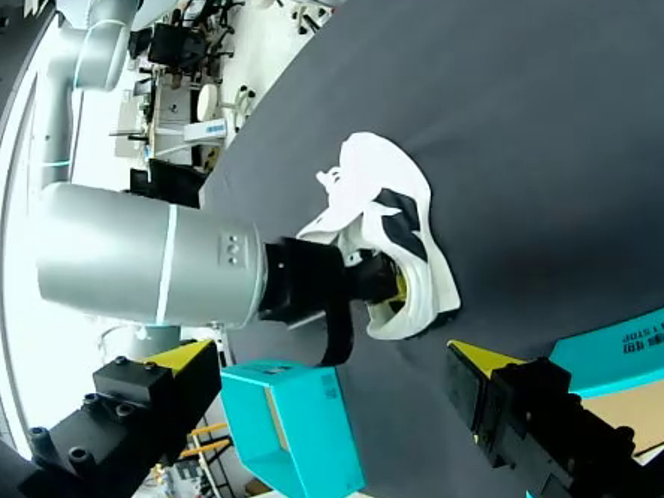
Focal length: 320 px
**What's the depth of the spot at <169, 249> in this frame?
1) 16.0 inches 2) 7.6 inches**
2

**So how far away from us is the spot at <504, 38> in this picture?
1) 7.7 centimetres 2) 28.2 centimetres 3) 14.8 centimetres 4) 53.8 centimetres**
2

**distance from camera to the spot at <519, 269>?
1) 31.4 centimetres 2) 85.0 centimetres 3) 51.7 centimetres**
1

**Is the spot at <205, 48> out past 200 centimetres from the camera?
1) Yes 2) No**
1

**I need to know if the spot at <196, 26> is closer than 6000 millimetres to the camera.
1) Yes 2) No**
1

